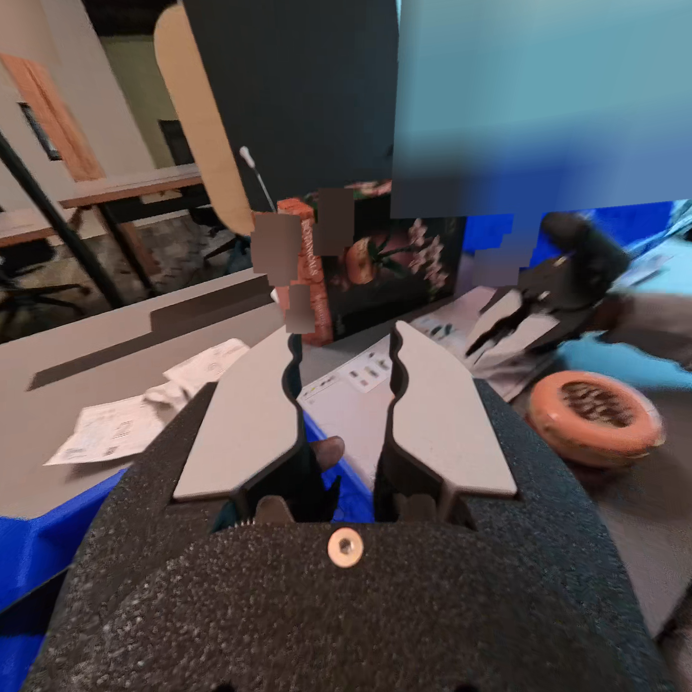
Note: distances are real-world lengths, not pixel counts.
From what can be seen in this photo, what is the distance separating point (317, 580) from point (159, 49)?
1.582ft

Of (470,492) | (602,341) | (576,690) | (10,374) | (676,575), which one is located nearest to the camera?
(576,690)

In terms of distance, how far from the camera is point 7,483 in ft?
0.997

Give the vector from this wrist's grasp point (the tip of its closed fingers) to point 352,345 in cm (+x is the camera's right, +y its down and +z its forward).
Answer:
(0.9, 0.8, 28.4)

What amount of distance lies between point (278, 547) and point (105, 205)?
75.48 inches

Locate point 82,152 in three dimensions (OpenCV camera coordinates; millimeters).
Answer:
(-1741, -1279, 1917)

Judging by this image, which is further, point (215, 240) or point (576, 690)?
point (215, 240)

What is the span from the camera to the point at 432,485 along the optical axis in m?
0.065

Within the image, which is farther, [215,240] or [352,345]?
[215,240]

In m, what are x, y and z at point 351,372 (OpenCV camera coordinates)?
(0.007, 0.035, 0.383)

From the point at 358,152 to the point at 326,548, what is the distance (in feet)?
1.660

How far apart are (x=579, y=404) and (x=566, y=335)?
0.089 meters

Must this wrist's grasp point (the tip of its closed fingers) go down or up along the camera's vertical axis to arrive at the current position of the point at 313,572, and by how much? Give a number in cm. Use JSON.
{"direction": "down", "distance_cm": 4.5}

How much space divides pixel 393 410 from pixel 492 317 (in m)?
0.306

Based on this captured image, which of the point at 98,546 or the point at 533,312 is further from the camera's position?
the point at 533,312

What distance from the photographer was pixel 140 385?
405 millimetres

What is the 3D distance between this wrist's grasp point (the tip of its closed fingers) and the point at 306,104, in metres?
0.398

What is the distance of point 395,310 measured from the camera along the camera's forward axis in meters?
0.465

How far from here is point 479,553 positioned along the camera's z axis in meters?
0.049

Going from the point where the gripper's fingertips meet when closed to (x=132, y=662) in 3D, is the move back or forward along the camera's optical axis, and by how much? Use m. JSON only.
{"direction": "back", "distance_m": 0.105}

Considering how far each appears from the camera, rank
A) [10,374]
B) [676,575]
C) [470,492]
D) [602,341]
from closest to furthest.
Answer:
[470,492] < [676,575] < [602,341] < [10,374]

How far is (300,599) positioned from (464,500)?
3.7 cm

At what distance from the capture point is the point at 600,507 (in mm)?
234

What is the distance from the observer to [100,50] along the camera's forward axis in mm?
3235

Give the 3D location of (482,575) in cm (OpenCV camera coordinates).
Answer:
(2.2, 3.6, 4.6)

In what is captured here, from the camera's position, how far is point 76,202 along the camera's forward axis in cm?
124.6

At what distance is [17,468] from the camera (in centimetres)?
31.9
